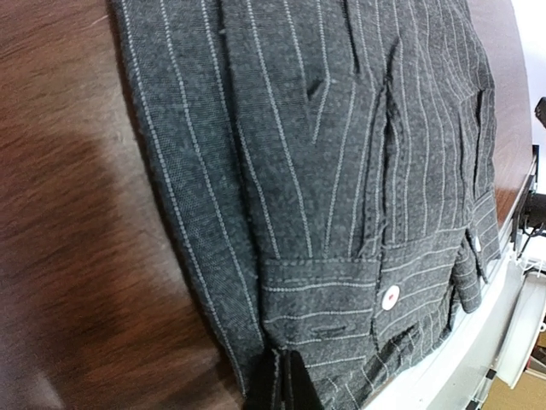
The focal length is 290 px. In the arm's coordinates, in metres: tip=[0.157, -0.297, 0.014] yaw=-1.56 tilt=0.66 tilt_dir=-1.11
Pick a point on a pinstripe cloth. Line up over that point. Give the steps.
Pinstripe cloth: at (319, 131)
Where the gripper would land: (271, 351)
Gap right in the image ≈ 0.008 m
Gap up in the image ≈ 0.077 m
Image right, in the arm's axes = (cos(yaw), sin(yaw)) = (cos(-1.56), sin(-1.56)) = (0.011, -1.000)
Image up, in the arm's axes = (-sin(yaw), cos(yaw)) = (1.000, 0.011)
Move = gap right * image right + gap up * image up = 0.008 * (0.011, -1.000) + 0.077 * (1.000, 0.011) = (0.077, -0.007) m
Target = tip + move = (0.157, -0.297) + (0.077, -0.007) = (0.234, -0.304) m
Distance to move = sqrt(0.077^2 + (-0.007)^2) = 0.077 m
Lined up to begin with (within 0.02 m)? 0.077 >= 0.02, so no
